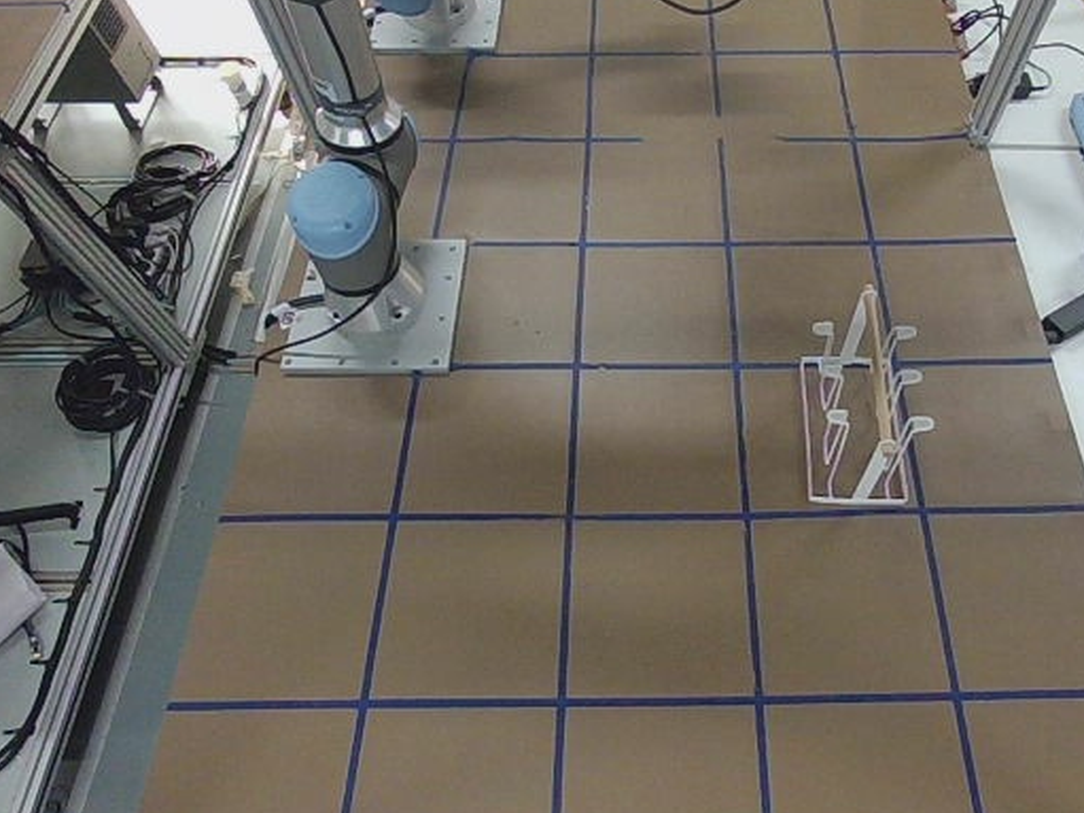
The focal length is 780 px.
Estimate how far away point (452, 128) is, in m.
1.441
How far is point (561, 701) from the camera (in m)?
0.947
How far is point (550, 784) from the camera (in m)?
0.904
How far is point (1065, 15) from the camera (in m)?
1.719
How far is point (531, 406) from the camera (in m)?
1.149
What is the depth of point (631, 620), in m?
0.995
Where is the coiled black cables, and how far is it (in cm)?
(105, 387), 199.2 cm
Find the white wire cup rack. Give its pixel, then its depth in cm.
(855, 440), 111.7 cm
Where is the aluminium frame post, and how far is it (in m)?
(1012, 68), 1.264 m
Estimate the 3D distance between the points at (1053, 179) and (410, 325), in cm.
119.4
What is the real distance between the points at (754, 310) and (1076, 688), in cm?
66.9
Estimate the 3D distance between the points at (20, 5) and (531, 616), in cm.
165.0
